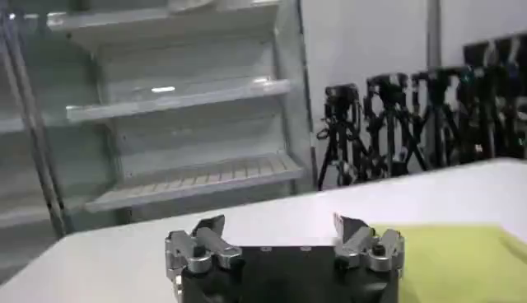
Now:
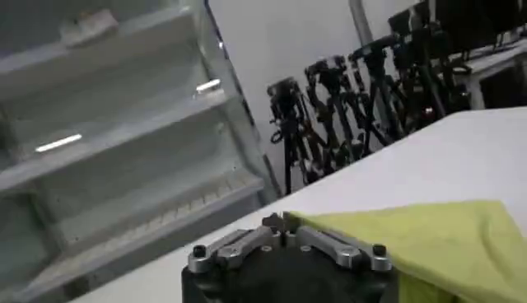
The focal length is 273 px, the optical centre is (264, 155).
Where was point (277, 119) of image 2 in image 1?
[327, 118]
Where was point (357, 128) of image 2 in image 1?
[401, 145]
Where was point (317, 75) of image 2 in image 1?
[377, 87]
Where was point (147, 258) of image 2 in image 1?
[182, 208]
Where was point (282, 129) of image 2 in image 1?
[330, 128]
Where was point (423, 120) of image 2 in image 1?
[469, 156]
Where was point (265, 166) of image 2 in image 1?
[310, 158]
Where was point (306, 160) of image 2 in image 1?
[345, 163]
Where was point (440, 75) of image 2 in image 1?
[502, 116]
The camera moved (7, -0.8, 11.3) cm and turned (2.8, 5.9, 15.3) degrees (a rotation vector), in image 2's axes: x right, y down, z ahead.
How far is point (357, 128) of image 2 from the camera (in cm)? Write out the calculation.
Same point in image 1: (401, 145)
Lens distortion: small
With the camera's turn undone = (401, 145) rotated by (-2.8, -5.9, -15.3) degrees = (362, 128)
Shift in x = 362 − 357 = 5 px, too small to triangulate
Depth ≈ 146.7 cm
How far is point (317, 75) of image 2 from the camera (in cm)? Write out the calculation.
Same point in image 1: (377, 87)
Lens distortion: small
With the camera's turn undone = (377, 87) rotated by (-2.8, -5.9, -15.3) degrees = (325, 80)
Shift in x = 325 − 317 = 8 px, too small to triangulate
Depth ≈ 130.5 cm
